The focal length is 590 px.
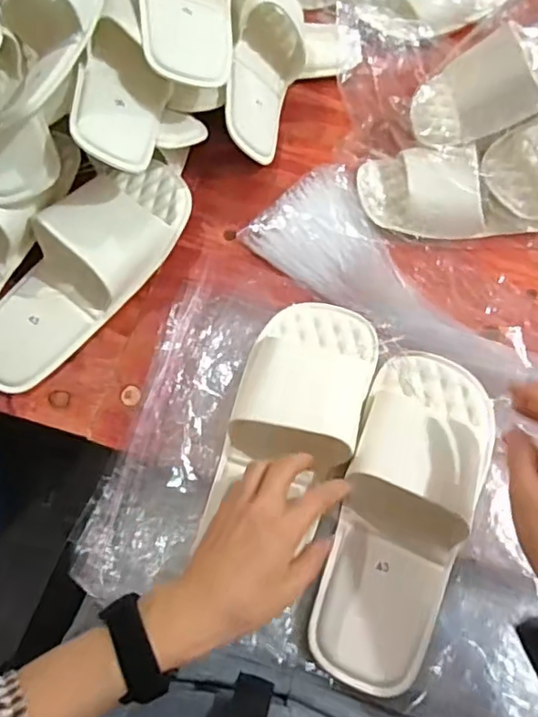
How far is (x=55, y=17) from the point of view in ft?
1.80

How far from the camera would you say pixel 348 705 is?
1.452ft

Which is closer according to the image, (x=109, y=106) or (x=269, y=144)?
(x=109, y=106)

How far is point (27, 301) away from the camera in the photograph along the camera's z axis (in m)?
0.56

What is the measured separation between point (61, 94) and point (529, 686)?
642 mm

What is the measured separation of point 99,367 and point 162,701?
285 mm

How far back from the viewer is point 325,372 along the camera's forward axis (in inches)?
20.28

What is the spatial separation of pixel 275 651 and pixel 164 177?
1.463ft

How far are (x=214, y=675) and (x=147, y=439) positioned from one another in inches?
7.64

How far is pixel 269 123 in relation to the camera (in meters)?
0.63

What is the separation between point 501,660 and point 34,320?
49.3 cm

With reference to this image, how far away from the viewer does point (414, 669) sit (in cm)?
45.2

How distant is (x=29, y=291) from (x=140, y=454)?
20.2 centimetres

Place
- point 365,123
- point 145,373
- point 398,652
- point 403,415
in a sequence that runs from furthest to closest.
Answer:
point 365,123
point 145,373
point 403,415
point 398,652

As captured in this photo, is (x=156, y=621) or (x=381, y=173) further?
(x=381, y=173)

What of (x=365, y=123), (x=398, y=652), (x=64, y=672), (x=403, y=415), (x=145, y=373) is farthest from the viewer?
(x=365, y=123)

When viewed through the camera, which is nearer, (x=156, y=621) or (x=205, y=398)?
(x=156, y=621)

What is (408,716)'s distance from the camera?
45.0cm

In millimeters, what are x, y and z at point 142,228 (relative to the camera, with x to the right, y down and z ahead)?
(-123, -126, 558)

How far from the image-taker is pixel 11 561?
1.01 meters

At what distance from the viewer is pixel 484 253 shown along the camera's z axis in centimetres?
60.3

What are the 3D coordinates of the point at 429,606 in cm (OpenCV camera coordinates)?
(12.3, 19.1, 46.9)

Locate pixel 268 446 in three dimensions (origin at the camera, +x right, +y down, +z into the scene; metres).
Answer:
(-0.002, 0.076, 0.517)
